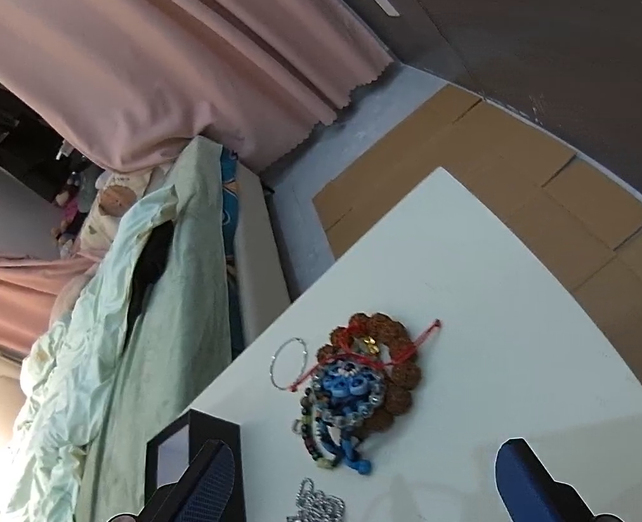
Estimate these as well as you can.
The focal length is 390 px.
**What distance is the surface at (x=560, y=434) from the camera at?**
It's roughly 15 centimetres from the lens.

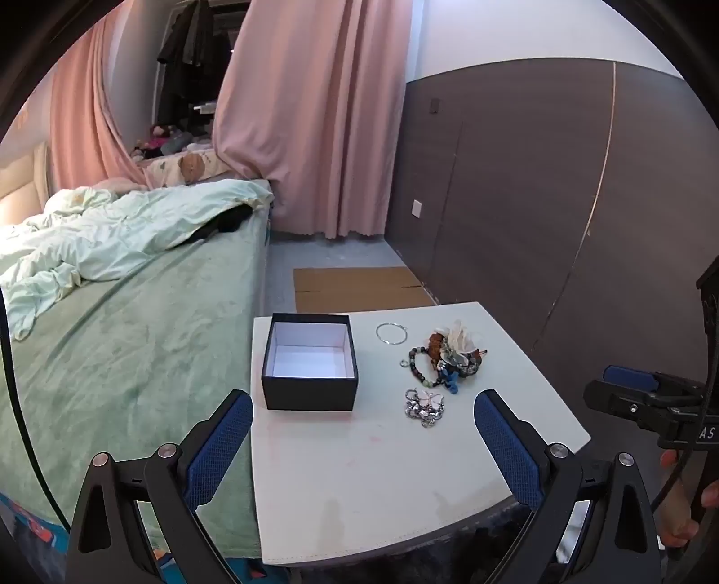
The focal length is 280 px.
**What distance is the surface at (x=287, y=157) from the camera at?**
It's roughly 138 centimetres from the lens.

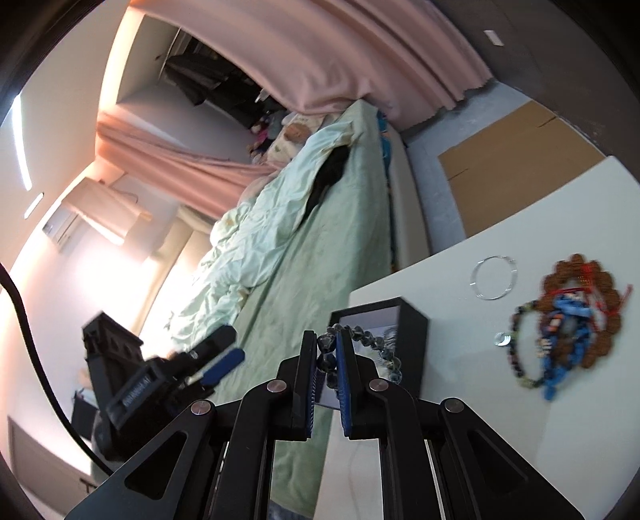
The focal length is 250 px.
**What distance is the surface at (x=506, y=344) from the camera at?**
It's roughly 16 centimetres from the lens.

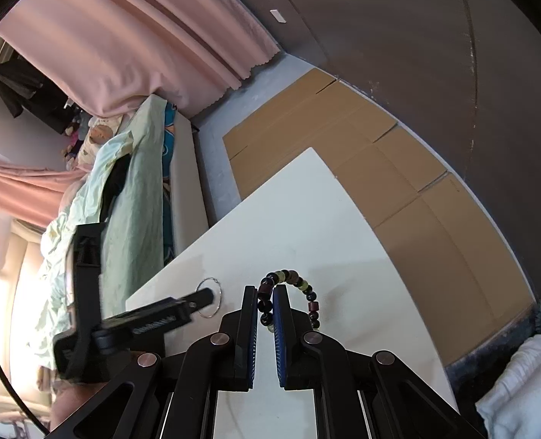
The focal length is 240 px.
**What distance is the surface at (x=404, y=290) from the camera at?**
It's roughly 15 centimetres from the lens.

